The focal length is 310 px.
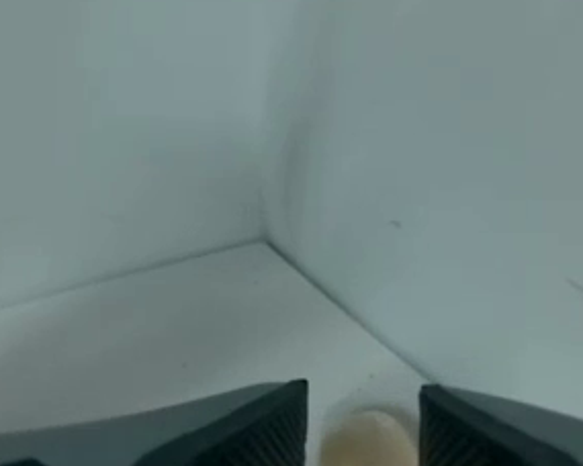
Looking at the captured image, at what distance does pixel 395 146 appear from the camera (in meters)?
0.26

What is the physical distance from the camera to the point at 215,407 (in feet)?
0.27

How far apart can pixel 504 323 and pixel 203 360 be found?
31.4cm

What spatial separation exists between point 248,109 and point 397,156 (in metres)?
0.41

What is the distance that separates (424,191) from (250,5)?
0.52 meters

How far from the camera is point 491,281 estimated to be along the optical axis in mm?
195

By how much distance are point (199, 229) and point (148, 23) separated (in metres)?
0.40

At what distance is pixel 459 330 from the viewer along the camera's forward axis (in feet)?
0.76

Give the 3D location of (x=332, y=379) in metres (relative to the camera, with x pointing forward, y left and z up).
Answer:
(0.308, -0.039, -0.155)

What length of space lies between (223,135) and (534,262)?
0.56 meters

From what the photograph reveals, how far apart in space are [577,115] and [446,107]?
98 mm

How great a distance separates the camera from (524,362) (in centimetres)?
17.7

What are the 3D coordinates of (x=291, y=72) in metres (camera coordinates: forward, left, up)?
(0.426, 0.007, 0.233)

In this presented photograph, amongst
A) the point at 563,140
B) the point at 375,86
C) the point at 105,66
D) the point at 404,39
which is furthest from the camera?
the point at 105,66

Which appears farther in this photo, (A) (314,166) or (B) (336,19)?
(A) (314,166)

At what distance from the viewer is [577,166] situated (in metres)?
0.12

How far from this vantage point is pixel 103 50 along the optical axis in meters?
0.49

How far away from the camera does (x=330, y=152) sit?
14.37 inches

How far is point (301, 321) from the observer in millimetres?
400

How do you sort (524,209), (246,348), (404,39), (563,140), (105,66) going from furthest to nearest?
(105,66), (246,348), (404,39), (524,209), (563,140)

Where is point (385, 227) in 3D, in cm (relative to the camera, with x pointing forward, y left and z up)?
(29.9, -9.4, 0.5)

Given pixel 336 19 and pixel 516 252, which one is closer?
pixel 516 252

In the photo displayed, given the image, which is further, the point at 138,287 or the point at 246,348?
the point at 138,287
